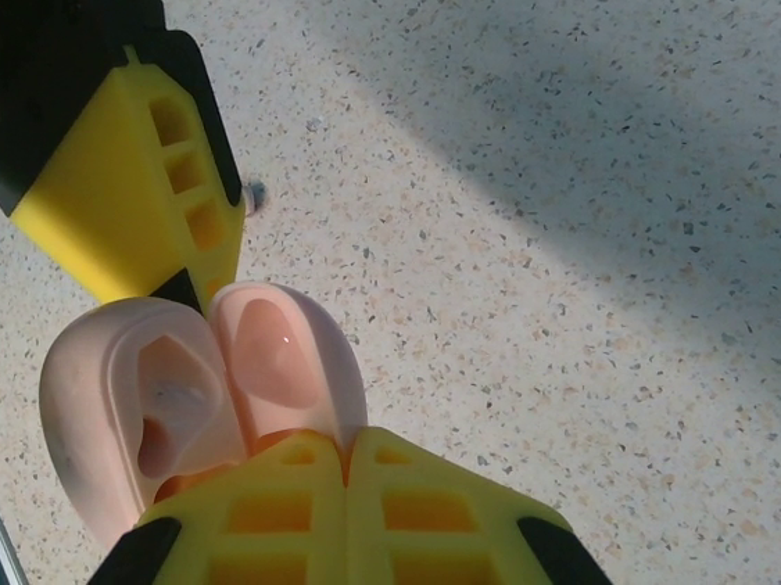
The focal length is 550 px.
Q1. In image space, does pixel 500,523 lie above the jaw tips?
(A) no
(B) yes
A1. (A) no

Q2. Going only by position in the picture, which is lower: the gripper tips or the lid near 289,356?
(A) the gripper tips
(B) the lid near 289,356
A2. (A) the gripper tips

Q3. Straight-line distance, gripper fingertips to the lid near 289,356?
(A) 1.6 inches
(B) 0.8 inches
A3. (B) 0.8 inches

